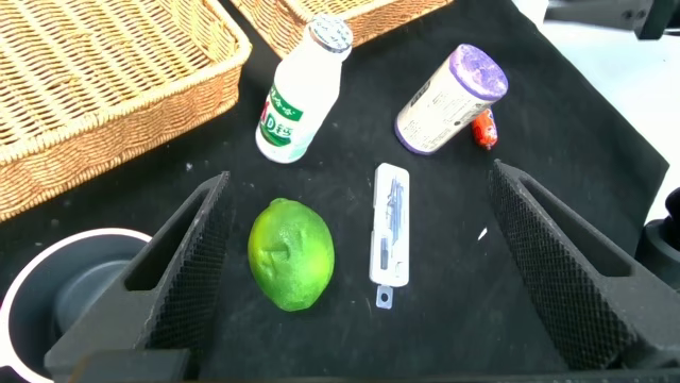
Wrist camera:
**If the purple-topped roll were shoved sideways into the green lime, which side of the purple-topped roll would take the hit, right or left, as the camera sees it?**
left

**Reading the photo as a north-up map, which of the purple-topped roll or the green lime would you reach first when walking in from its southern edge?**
the green lime

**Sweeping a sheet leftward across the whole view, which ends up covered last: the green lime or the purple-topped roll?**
the green lime

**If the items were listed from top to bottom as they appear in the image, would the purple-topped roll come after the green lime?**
no

